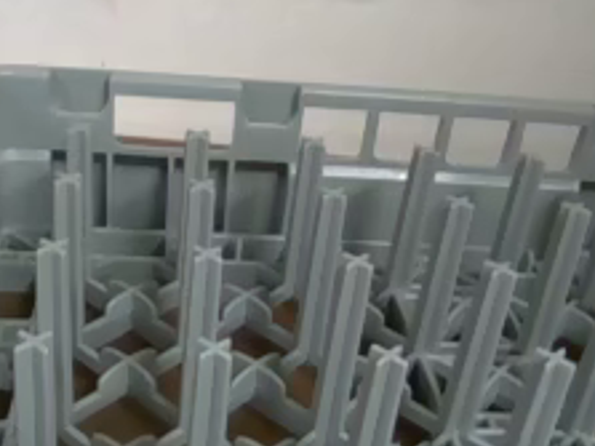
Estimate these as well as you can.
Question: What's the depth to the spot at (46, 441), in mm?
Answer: 268 mm

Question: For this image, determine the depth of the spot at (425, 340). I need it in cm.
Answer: 40.3 cm

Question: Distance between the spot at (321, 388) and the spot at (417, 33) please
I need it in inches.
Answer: 13.3 in

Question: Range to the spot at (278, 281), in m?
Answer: 0.453 m

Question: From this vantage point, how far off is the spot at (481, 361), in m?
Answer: 0.356 m

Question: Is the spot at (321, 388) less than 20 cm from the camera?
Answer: no

